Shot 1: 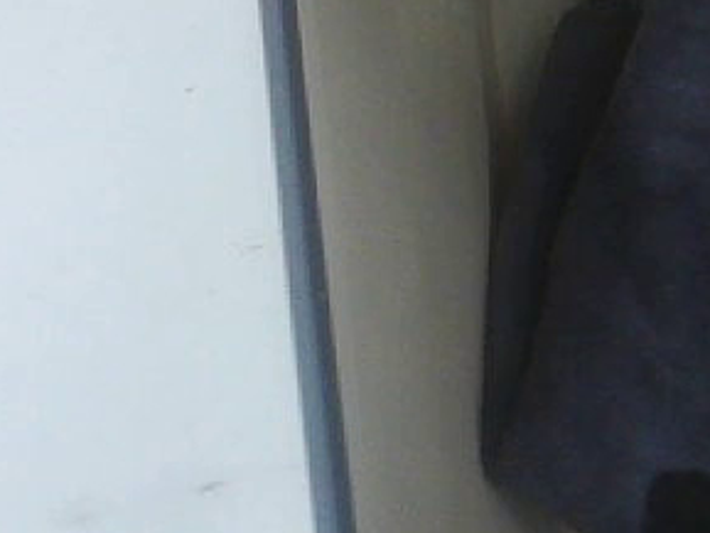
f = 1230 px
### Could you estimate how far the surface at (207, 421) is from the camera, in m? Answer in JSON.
{"answer_m": 0.441}

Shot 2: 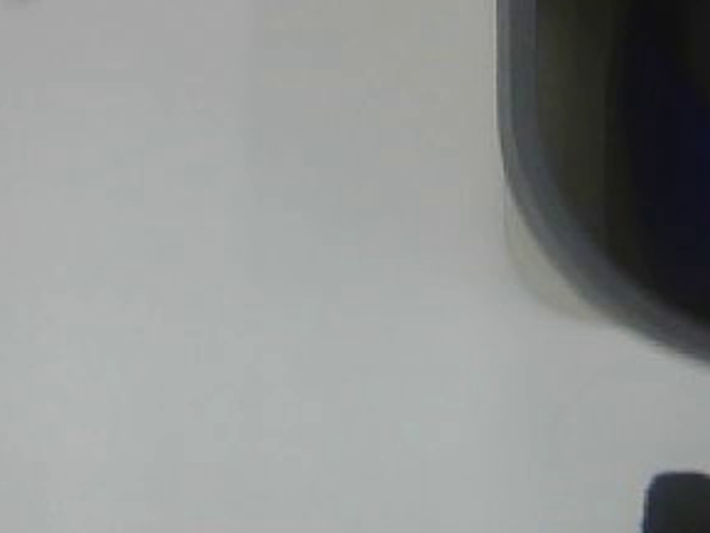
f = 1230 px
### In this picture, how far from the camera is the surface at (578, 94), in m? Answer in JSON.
{"answer_m": 0.414}

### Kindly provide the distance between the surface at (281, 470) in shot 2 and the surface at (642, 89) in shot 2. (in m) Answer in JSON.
{"answer_m": 0.174}

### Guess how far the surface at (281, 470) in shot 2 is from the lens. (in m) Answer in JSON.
{"answer_m": 0.426}

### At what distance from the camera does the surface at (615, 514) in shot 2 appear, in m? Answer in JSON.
{"answer_m": 0.421}

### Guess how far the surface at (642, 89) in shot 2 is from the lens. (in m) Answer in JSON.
{"answer_m": 0.416}

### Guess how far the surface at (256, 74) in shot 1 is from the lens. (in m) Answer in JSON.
{"answer_m": 0.457}

